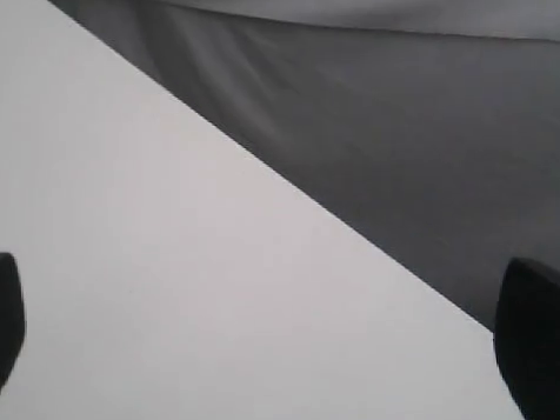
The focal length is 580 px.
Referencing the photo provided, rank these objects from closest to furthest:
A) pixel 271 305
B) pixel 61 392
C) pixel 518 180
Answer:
pixel 61 392 < pixel 271 305 < pixel 518 180

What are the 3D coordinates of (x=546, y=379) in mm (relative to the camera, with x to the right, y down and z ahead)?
(47, 30, 109)

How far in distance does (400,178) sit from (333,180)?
0.163 metres

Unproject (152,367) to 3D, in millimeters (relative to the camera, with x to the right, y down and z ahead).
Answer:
(-101, 124, 469)

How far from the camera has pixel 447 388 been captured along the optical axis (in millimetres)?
539

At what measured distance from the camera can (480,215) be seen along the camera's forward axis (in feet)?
3.858

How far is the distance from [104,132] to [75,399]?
0.300m

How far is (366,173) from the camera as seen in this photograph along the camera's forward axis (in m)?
1.264

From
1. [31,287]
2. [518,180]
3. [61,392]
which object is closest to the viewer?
[61,392]

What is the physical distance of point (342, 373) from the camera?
51.7 cm

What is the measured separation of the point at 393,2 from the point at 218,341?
756mm

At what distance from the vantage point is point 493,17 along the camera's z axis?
0.959 m

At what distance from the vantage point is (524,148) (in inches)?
41.70

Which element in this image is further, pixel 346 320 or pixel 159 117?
pixel 159 117

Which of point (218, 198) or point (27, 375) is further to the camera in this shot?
point (218, 198)

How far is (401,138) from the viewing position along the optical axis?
1168 millimetres

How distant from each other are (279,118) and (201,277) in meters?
0.820

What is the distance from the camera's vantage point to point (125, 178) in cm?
59.4

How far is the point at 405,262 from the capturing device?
1339 mm

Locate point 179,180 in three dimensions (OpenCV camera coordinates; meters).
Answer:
(-0.108, -0.031, 0.615)

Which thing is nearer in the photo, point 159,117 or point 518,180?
point 159,117

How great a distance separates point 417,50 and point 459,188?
0.961 feet

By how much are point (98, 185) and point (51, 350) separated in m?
0.182
